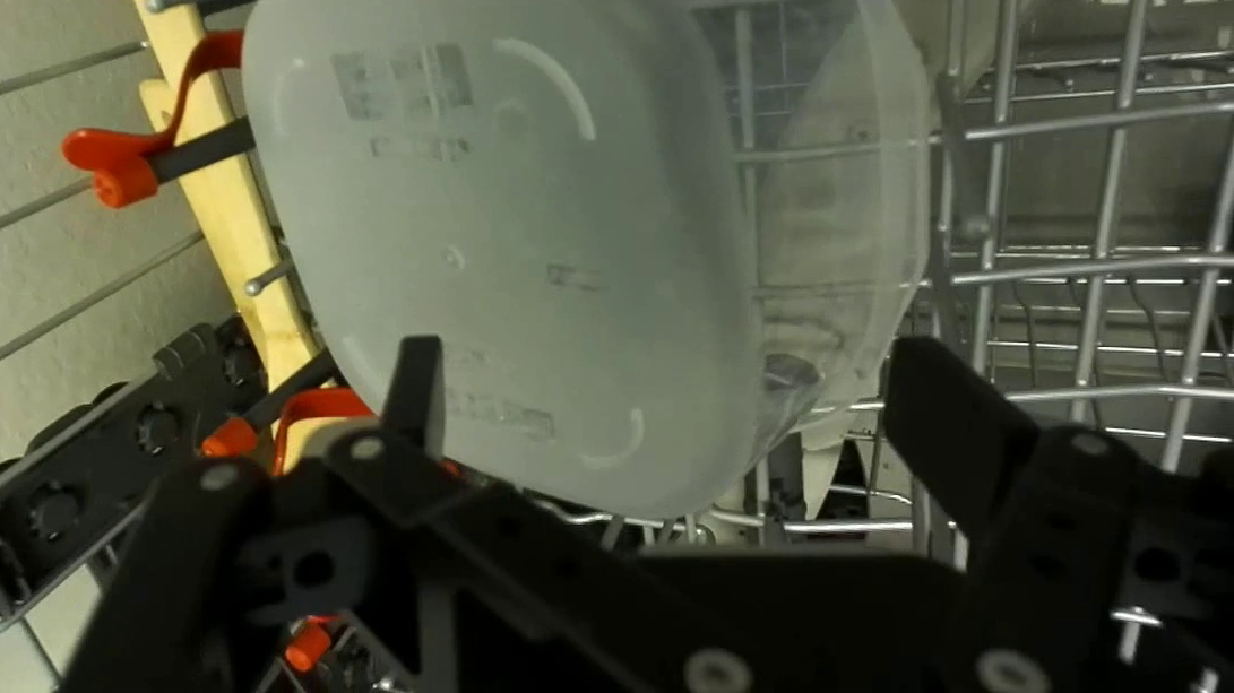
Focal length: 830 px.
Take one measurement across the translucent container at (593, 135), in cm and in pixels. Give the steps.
Real size ≈ 16.4 cm
Edges: (273, 197), (925, 197)
Size in the image = 925 − 273 = 652 px
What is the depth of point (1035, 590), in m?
0.08
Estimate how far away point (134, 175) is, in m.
0.22
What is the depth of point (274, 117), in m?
0.21
